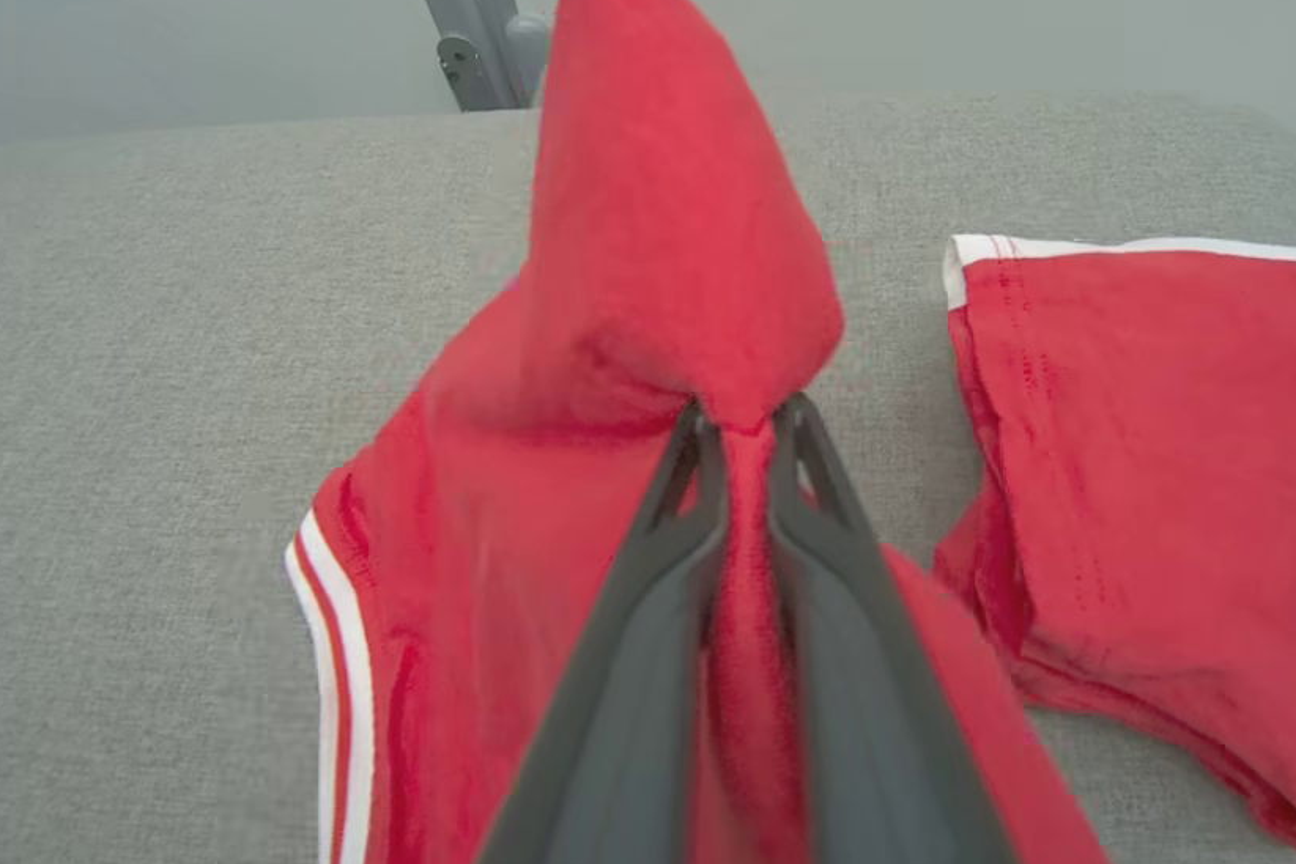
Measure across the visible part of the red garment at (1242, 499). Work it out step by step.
Real size ≈ 16.3 cm
Edges: (1237, 790), (1248, 244)
Size in the image = √((1248 - 1237)² + (790 - 244)²) = 546 px
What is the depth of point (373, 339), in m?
0.304
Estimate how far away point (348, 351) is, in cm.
30.1
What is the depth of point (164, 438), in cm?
28.5
